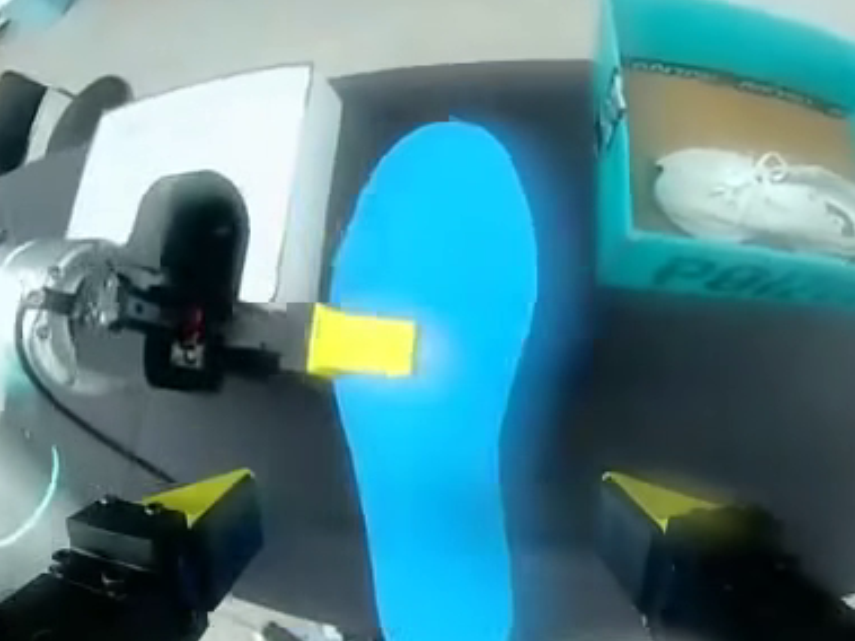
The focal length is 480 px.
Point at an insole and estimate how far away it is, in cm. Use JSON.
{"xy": [436, 251], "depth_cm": 20.0}
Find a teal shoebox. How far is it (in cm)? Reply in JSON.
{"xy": [691, 71], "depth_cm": 48.0}
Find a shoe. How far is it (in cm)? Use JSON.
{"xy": [723, 195], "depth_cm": 39.7}
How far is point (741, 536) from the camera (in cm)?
6.6
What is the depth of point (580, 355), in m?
0.481
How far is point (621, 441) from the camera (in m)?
0.458
